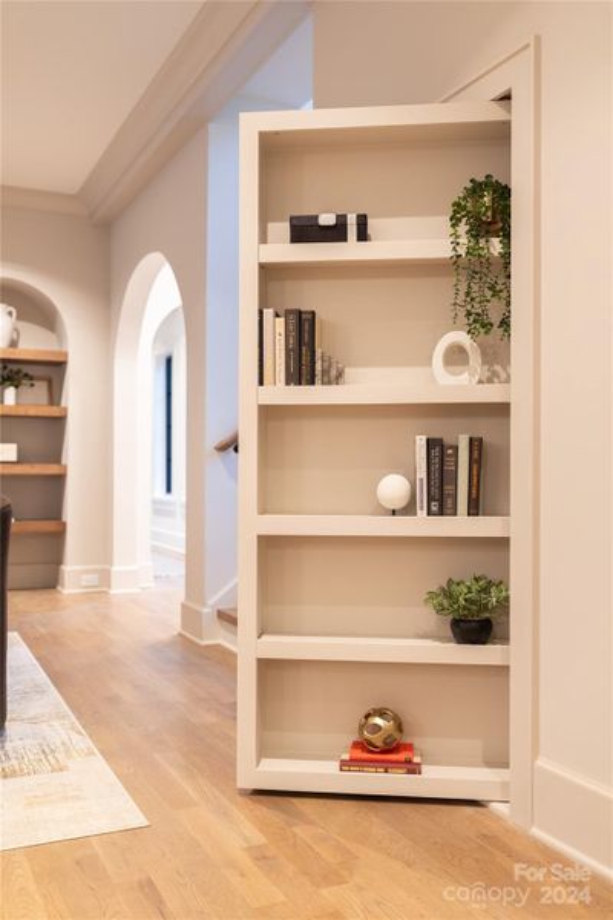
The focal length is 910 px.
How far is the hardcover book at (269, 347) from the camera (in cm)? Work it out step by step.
Edges: (269, 308), (269, 385)
Physical span ≈ 22.8 cm
Span in the image = 385 − 308 = 77 px
Depth = focal length × physical span ÷ span in the image = 910 × 22.8 ÷ 77 = 269.5 cm
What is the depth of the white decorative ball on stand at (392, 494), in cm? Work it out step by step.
Edges: (394, 473), (394, 514)
Physical span ≈ 12.1 cm
Span in the image = 514 − 473 = 41 px
Depth = focal length × physical span ÷ span in the image = 910 × 12.1 ÷ 41 = 268.6 cm
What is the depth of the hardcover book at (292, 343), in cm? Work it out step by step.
Edges: (292, 309), (292, 385)
Physical span ≈ 22.5 cm
Span in the image = 385 − 309 = 76 px
Depth = focal length × physical span ÷ span in the image = 910 × 22.5 ÷ 76 = 269.4 cm
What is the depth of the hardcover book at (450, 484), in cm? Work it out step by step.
Edges: (450, 443), (449, 516)
Physical span ≈ 20.9 cm
Span in the image = √((450 − 449)² + (516 − 443)²) = 73 px
Depth = focal length × physical span ÷ span in the image = 910 × 20.9 ÷ 73 = 260.5 cm
